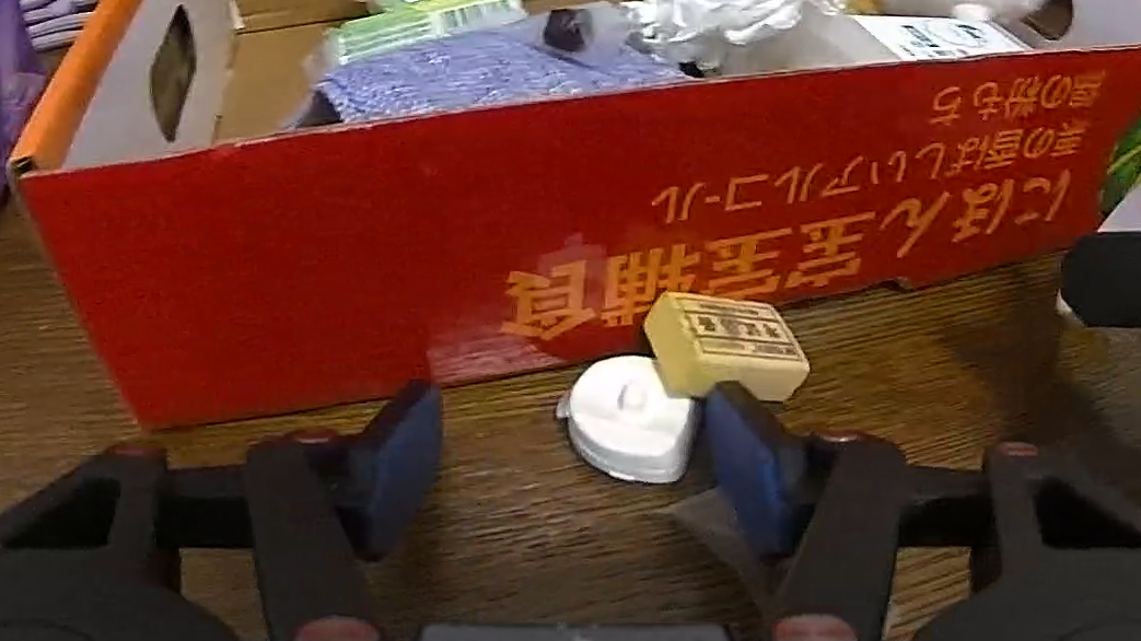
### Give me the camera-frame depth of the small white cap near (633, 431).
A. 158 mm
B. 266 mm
A. 158 mm

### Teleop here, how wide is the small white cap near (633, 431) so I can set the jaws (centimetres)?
3.0 cm

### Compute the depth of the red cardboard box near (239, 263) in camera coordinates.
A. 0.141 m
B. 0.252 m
A. 0.141 m

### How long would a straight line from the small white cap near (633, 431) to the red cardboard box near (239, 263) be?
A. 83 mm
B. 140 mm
A. 83 mm

